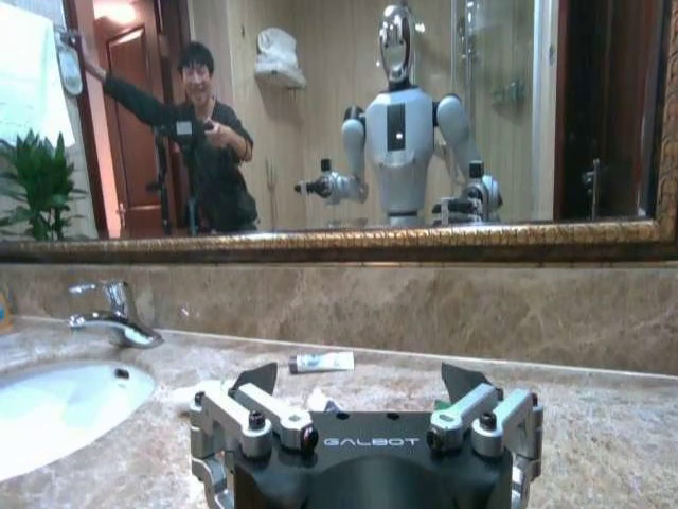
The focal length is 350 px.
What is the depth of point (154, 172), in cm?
231.5
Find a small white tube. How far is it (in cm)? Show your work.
Pixel: (335, 361)
Opposite edges: (289, 364), (352, 360)
Span in pixels = sqrt((352 - 289)**2 + (364 - 360)**2) = 63 px
Actual span ~ 11.4 cm
Depth = focal length * actual span / span in pixels = 350 * 11.4 / 63 = 63.3 cm
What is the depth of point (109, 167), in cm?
237.1
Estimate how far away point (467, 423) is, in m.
0.129
